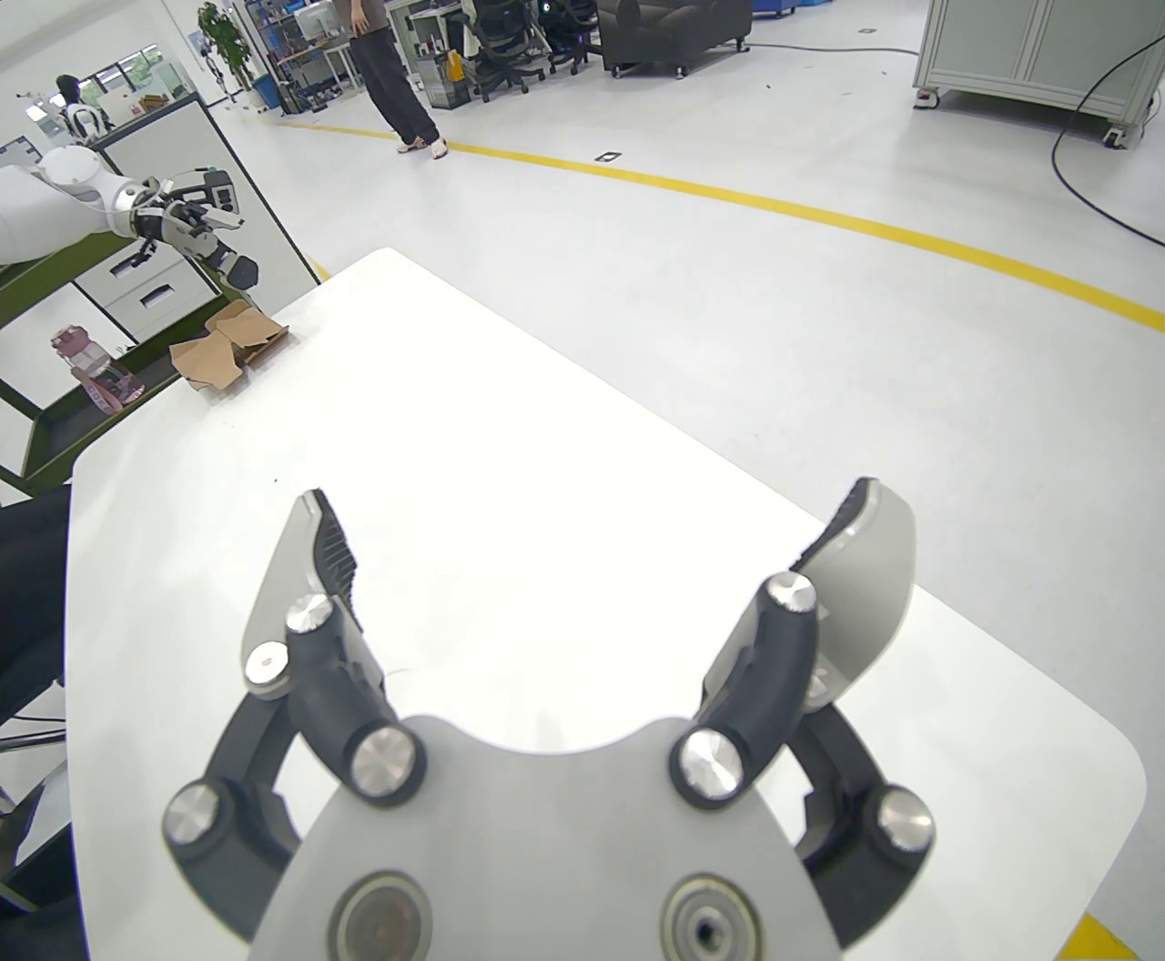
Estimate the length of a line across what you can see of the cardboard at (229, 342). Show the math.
True size: about 13.8 cm
Opposite edges: (185, 378), (264, 314)
Apparent size = sqrt((264 - 185)^2 + (378 - 314)^2) = 102 px
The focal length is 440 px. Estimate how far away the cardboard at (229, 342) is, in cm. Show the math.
Distance = focal length * true size / apparent size = 440 * 13.8 / 102 = 59.5 cm
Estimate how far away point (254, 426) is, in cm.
52.1
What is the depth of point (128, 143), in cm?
108.0
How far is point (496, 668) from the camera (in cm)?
29.9
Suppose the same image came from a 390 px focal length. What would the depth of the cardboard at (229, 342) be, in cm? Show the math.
Distance = focal length * true size / apparent size = 390 * 13.8 / 102 = 52.8 cm
